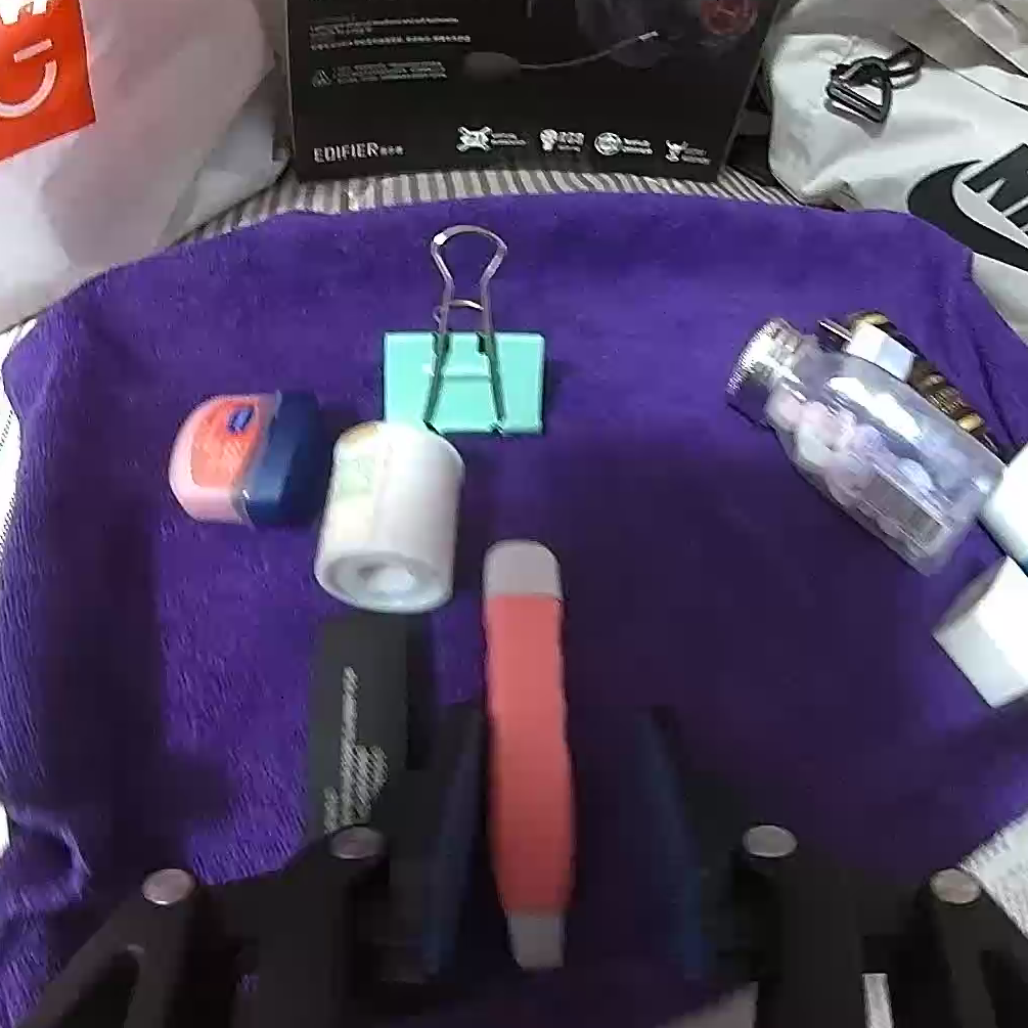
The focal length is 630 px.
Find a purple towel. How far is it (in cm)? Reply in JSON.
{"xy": [146, 640], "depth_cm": 12.3}
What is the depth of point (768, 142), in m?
0.283
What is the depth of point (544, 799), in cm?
11.1
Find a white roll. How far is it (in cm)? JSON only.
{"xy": [385, 552], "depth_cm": 11.7}
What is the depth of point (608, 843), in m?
0.121
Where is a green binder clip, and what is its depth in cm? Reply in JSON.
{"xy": [447, 382], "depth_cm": 15.7}
